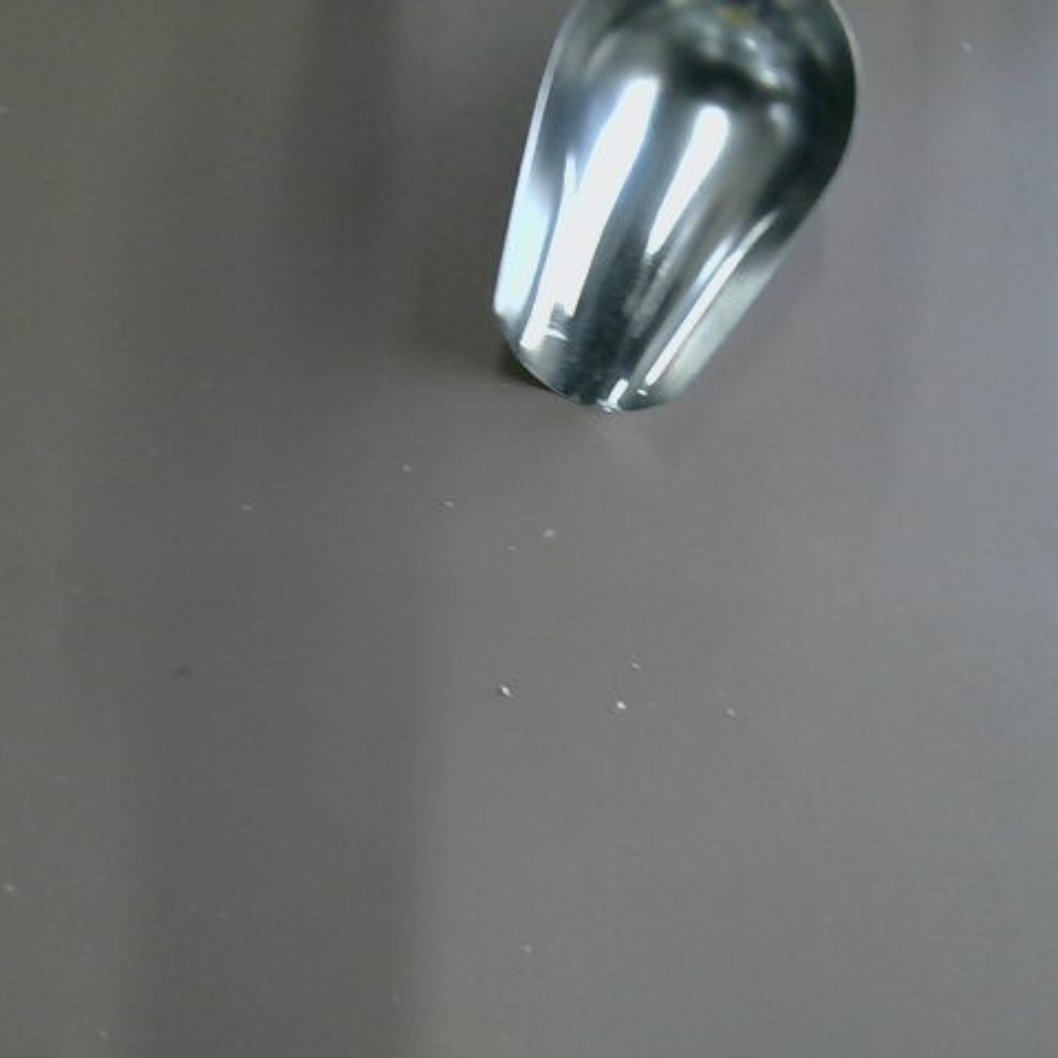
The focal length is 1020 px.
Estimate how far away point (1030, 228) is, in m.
0.365
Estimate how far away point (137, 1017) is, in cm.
33.6
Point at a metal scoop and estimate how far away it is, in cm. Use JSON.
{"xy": [691, 126], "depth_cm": 33.1}
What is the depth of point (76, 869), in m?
0.336
